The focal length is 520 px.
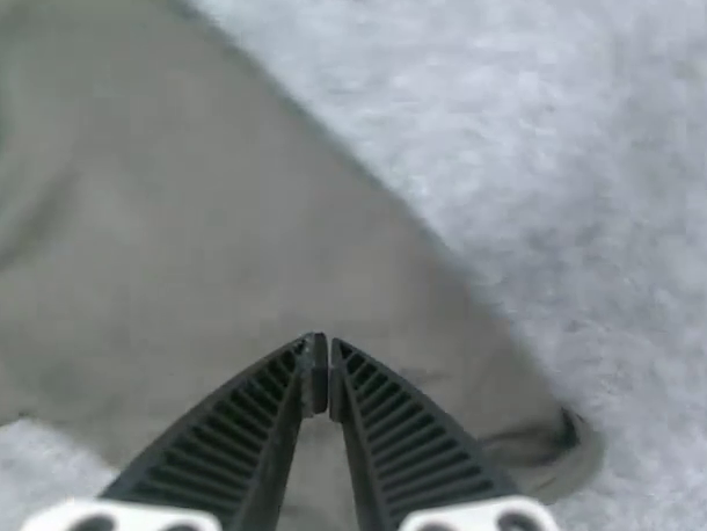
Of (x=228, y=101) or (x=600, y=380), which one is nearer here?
(x=228, y=101)

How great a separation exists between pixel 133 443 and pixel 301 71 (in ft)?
0.55

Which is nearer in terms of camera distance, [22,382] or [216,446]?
[216,446]

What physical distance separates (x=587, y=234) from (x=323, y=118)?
11.7 cm

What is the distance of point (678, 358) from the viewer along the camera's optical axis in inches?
9.27

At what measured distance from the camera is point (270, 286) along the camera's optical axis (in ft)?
0.69

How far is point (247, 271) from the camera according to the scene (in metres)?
0.21

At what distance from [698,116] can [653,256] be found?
0.189 feet

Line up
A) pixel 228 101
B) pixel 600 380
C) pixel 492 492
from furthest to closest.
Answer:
pixel 600 380
pixel 228 101
pixel 492 492

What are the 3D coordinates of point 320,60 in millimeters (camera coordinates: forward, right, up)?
(190, -12, 74)

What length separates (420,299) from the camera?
8.59 inches

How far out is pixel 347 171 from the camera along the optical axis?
0.20 metres

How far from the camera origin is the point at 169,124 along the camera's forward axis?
0.19 meters

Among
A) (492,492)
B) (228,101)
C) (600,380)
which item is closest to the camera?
(492,492)

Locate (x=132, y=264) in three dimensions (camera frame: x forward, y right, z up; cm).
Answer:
(20.4, -8.6, 0.0)

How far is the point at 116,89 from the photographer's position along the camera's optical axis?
0.617 ft

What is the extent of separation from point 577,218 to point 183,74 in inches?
6.39

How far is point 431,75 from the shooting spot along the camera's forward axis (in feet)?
0.64

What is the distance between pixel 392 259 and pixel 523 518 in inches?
5.65

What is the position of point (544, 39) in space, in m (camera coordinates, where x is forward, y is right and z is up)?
(0.195, 0.071, 0.084)

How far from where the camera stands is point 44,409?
21.6cm

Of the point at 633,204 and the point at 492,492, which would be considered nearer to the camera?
the point at 492,492

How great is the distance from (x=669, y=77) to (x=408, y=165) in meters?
0.10
